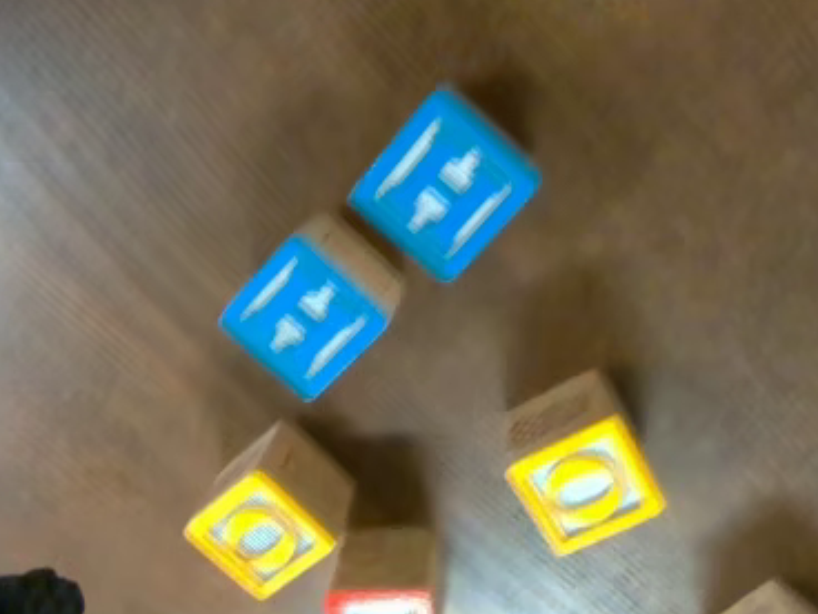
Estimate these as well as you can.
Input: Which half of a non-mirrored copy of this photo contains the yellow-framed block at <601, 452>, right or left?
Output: right
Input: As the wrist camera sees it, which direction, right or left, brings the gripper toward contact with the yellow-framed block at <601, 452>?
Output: right
